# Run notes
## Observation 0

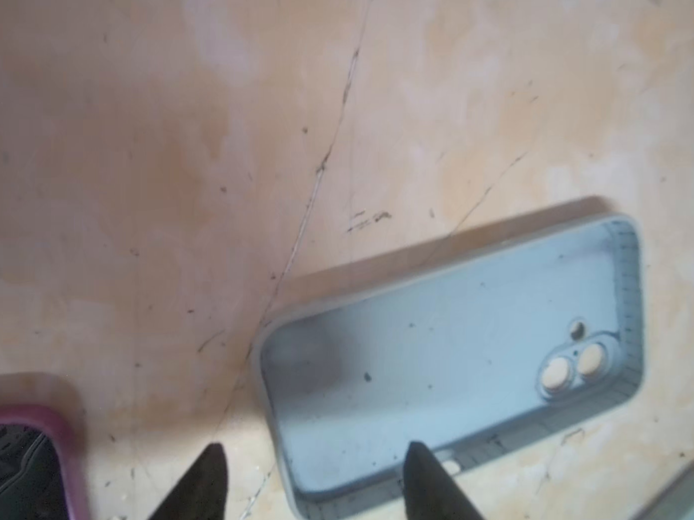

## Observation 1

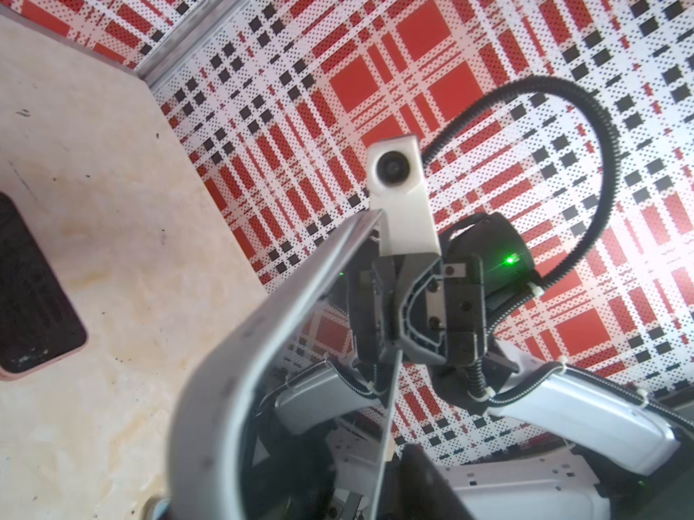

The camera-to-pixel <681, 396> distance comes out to 660 mm.
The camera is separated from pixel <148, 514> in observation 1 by 261 mm.
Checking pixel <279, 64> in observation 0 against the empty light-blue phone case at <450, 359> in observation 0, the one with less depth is pixel <279, 64> in observation 0.
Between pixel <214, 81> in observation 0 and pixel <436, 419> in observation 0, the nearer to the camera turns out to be pixel <214, 81> in observation 0.
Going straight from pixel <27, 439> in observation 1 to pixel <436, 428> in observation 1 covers 701 mm.
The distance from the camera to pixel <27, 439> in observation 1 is 214 mm.
